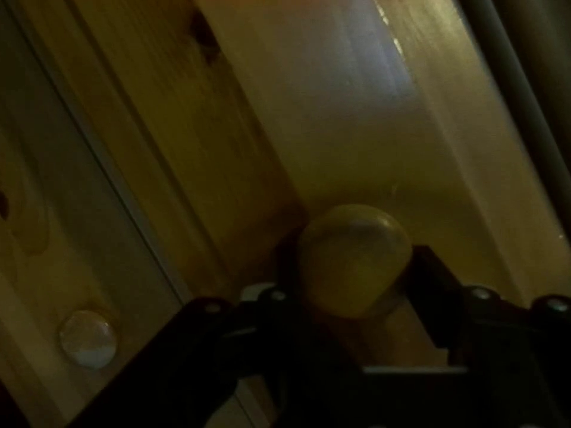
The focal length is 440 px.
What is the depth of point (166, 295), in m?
0.310
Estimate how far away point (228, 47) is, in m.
0.168
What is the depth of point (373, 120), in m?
0.168
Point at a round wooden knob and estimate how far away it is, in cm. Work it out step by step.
Location: (353, 247)
Opposite edges: (310, 301), (386, 213)
Span in the image = sqrt((386 - 310)^2 + (301 - 213)^2) = 116 px
Actual span: about 4.3 cm
Distance = focal length * actual span / span in the image = 440 * 4.3 / 116 = 16.3 cm
